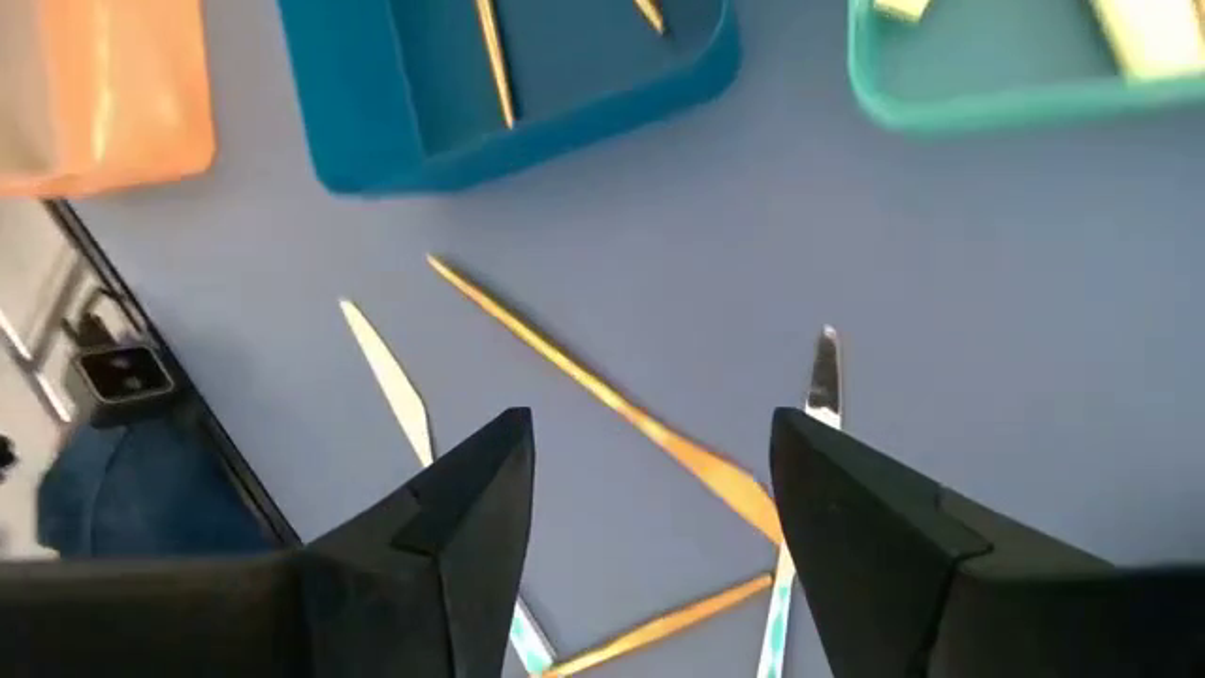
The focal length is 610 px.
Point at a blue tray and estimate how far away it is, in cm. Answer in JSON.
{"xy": [407, 132], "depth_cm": 31.0}
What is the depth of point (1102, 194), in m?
0.212
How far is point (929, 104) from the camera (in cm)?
22.9
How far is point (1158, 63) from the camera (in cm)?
19.2
